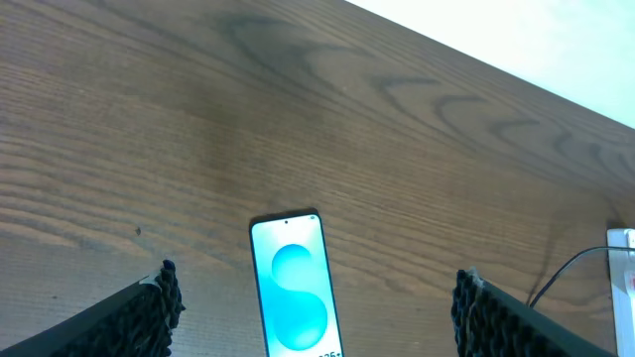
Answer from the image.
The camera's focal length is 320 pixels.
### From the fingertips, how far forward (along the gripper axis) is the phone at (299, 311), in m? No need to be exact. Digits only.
0.15

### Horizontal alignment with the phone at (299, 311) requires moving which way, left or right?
left

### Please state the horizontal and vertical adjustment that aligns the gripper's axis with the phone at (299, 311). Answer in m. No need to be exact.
left by 0.02 and down by 0.18

